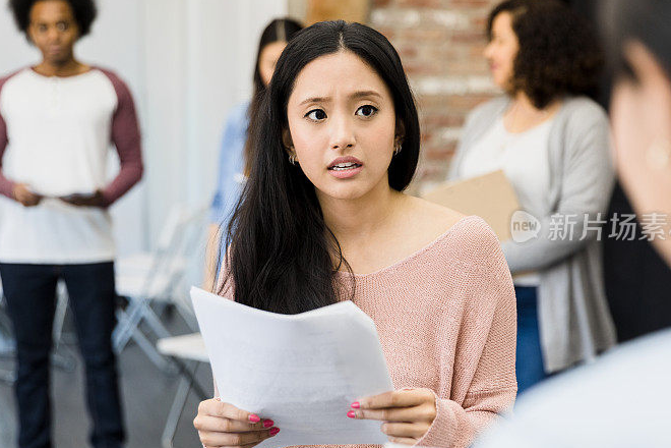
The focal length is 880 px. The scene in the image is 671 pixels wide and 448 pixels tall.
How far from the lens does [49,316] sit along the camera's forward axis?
3316mm

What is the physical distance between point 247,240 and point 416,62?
3.31 meters

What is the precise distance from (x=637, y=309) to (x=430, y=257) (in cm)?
271

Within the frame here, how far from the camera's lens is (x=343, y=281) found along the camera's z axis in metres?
1.49

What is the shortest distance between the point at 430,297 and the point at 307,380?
0.32 metres

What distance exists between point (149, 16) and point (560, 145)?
5121 millimetres

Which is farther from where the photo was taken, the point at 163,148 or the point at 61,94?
the point at 163,148

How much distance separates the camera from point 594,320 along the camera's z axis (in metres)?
2.69

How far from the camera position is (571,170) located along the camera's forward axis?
8.57 ft

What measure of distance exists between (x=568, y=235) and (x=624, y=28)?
2107mm

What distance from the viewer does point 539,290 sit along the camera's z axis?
265 cm

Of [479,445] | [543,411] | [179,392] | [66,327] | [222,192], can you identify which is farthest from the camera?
[66,327]

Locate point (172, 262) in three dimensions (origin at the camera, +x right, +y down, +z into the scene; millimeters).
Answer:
(-1005, 235, 5430)

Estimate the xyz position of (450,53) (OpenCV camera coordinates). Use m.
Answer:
(0.62, -0.91, 4.73)

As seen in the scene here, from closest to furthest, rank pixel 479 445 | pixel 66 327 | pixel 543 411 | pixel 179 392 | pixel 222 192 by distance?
pixel 543 411
pixel 479 445
pixel 222 192
pixel 179 392
pixel 66 327

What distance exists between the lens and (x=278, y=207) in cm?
155

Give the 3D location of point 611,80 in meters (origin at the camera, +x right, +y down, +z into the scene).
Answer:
(0.19, -0.10, 0.60)

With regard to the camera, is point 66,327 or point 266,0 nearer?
point 266,0

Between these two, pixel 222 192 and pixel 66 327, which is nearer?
pixel 222 192

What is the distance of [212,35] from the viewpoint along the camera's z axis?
6.59 metres

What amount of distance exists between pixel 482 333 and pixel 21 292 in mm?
2289

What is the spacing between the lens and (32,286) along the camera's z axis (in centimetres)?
324

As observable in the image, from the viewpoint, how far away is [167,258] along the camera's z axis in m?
5.71
